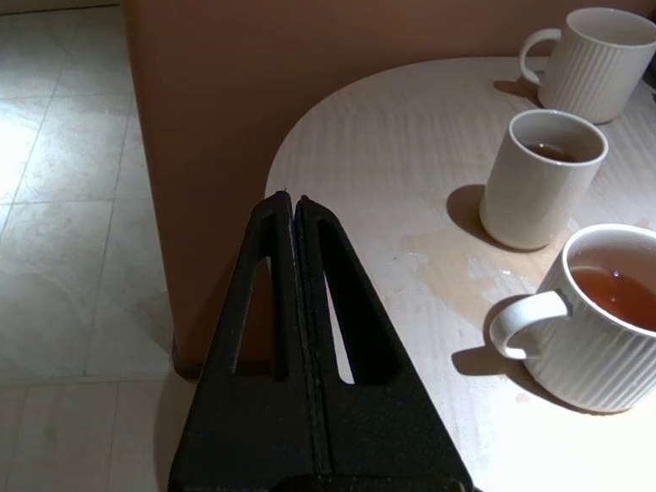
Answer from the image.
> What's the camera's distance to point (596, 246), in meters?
Seen from the camera, point (596, 246) lies at a depth of 0.413 meters.
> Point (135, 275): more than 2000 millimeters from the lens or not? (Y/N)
N.
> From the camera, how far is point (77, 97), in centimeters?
From where the picture was taken, point (77, 97) is about 203.7 centimeters away.
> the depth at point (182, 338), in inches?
Point (182, 338) sits 45.9 inches from the camera.
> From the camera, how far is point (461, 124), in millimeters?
Relative to the camera, point (461, 124) sits at a depth of 654 millimeters.
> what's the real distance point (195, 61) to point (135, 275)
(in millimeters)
A string stretched from point (195, 61) to point (135, 275) would measure 891 millimeters.
